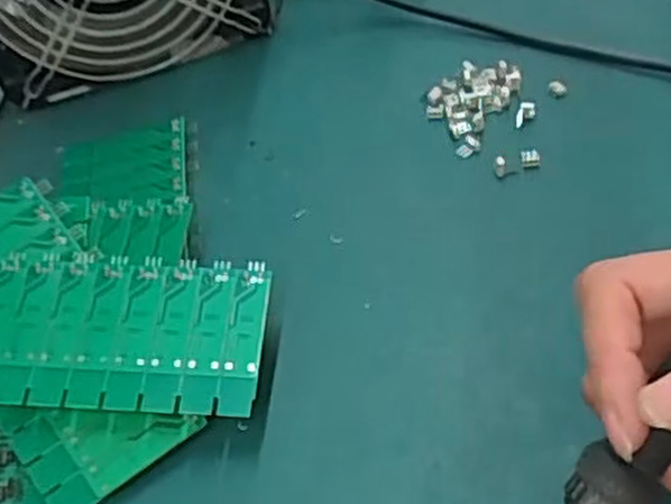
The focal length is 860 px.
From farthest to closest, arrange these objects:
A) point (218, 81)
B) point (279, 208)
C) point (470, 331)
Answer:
point (218, 81) > point (279, 208) > point (470, 331)

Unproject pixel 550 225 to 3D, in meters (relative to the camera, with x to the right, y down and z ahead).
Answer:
(0.094, -0.011, 0.375)

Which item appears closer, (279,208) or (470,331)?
(470,331)

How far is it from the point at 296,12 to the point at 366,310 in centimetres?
23.3

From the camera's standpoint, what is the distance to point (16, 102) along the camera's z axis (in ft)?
1.578

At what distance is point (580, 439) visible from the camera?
300 millimetres

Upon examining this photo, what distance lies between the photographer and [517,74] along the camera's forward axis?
43.5 cm

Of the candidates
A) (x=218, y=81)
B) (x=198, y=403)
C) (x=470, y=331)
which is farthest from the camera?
(x=218, y=81)

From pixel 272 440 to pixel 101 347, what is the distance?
0.241ft

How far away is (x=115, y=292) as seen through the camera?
34.0 centimetres

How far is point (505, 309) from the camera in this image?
34.8 cm

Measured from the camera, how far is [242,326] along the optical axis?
32.8cm

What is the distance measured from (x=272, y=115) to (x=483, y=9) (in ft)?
0.425

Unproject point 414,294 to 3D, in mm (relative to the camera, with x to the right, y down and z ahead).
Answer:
(34, 19, 360)

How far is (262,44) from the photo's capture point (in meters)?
0.500

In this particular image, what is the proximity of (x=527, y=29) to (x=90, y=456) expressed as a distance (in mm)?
307

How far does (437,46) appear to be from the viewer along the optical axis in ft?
1.525

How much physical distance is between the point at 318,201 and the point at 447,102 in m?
0.085

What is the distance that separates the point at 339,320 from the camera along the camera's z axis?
35.3cm

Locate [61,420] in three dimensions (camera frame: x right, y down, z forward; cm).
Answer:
(-10.3, 6.4, 32.2)

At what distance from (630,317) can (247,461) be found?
15.8 cm

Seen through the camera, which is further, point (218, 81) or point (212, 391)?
point (218, 81)

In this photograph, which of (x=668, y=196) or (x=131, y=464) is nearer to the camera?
(x=131, y=464)
